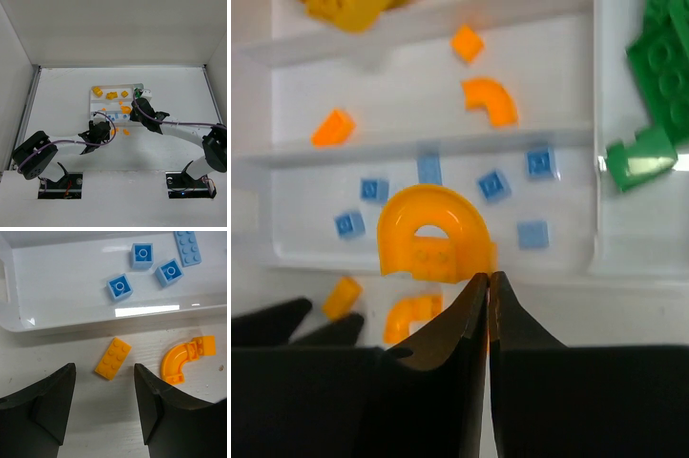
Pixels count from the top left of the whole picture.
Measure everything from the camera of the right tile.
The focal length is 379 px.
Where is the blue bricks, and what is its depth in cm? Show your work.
Position in the image: (494, 184)
Endpoints: (487, 172), (500, 200)
Size in the image = √((500 - 487)² + (200 - 172)²) = 31 px
Actual size ≈ 1.9 cm
Depth = focal length × actual size / size in the image = 379 × 1.9 / 31 = 23.2 cm
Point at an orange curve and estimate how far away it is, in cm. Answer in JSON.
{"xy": [491, 100], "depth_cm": 23.3}
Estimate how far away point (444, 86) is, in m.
0.25
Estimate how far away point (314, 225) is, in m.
0.29
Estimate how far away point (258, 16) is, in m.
0.29
